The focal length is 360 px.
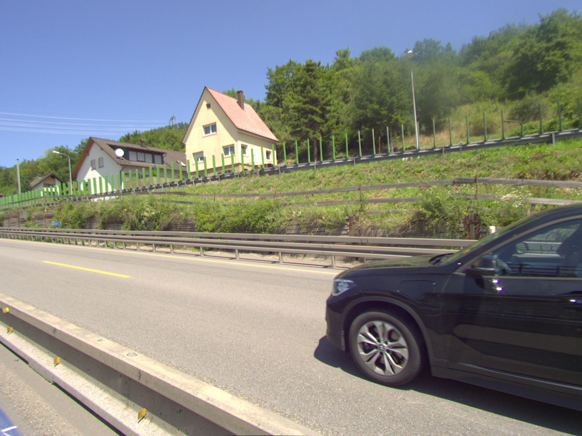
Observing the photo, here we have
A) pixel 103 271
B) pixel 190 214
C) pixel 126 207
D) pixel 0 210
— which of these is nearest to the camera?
pixel 103 271

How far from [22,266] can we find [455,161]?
673 inches

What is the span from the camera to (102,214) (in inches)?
856

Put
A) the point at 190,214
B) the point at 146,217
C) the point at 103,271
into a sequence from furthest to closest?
the point at 146,217
the point at 190,214
the point at 103,271

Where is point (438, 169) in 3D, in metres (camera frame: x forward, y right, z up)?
(15.75, 6.17, 2.01)

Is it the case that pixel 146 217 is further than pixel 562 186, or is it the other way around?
pixel 146 217

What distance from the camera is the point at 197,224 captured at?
16.3 m

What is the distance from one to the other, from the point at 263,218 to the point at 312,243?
2.46 metres

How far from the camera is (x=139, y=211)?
63.5 ft

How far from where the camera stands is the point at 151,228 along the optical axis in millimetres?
18927

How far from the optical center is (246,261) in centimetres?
1266

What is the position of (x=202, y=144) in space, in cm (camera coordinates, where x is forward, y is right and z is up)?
(3933, -974, 789)

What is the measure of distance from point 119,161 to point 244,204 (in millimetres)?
36779

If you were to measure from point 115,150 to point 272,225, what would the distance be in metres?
41.4

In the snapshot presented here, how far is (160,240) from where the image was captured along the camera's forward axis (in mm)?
15369

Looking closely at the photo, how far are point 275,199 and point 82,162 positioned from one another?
46078mm

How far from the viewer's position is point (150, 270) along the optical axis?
1045 centimetres

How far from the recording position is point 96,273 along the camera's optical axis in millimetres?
9831

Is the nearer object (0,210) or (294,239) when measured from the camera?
(294,239)

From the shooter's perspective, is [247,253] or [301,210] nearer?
[301,210]

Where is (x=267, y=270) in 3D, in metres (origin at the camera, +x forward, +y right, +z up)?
(10.35, -0.69, -1.46)

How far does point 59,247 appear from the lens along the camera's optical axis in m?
20.6

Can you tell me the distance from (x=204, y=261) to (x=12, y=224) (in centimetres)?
2966
